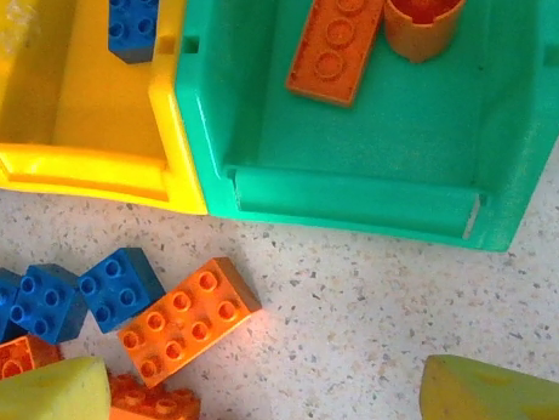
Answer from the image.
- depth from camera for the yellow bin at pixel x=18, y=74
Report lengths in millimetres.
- Approximately 236 millimetres
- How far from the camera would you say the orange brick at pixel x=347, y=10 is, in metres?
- Approximately 0.213 metres
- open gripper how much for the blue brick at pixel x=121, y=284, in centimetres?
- Approximately 3.5 centimetres
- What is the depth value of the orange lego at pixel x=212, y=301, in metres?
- Approximately 0.217 metres
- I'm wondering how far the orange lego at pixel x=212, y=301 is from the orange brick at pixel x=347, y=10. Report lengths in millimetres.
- Approximately 145 millimetres
